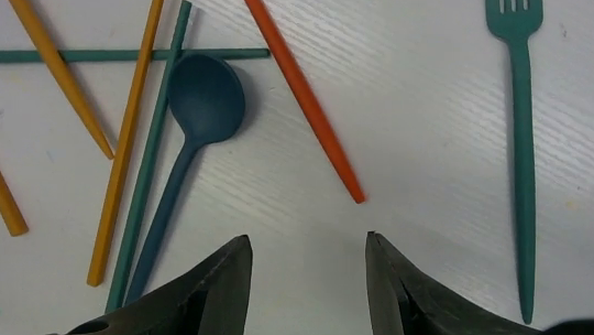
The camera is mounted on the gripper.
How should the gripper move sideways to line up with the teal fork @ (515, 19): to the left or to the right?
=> Right.
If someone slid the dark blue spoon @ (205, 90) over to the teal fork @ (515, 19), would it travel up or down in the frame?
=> Up.
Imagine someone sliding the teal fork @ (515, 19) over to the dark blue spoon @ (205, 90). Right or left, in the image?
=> Left.
